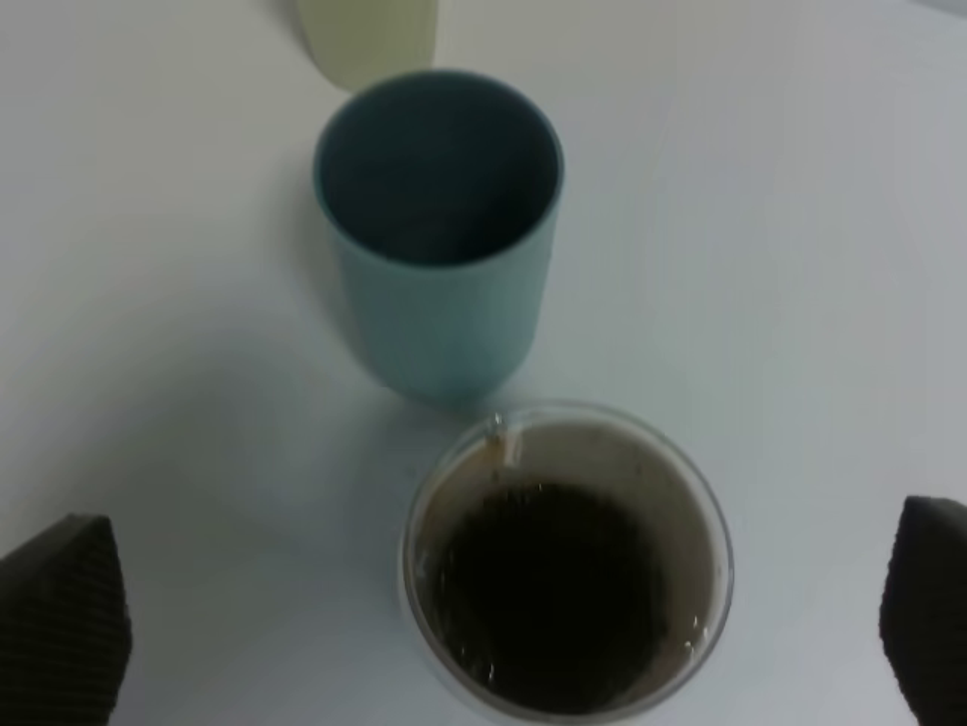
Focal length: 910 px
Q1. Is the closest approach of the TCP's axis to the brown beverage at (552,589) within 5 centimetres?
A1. No.

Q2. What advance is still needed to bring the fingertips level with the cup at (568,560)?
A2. 11.4 centimetres.

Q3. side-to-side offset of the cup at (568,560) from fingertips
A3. 2.0 centimetres to the right.

